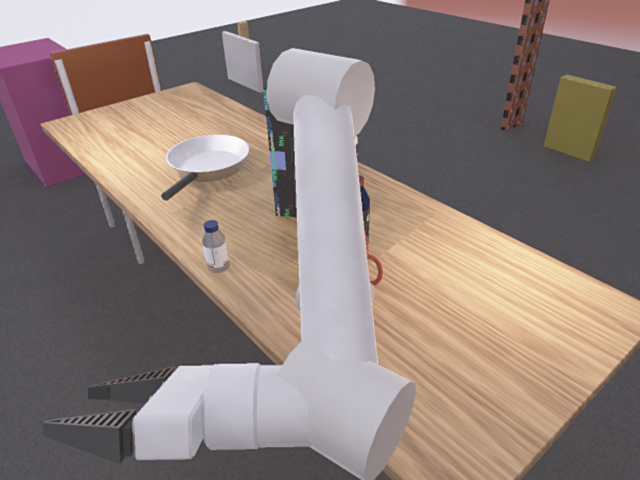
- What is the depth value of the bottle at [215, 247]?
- 3.5 ft
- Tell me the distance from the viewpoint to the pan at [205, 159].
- 5.1 ft
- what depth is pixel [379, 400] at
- 1.3 ft
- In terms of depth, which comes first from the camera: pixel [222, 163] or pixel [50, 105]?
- pixel [222, 163]
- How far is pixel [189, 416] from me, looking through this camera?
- 1.2 ft
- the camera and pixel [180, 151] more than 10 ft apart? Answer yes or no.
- no
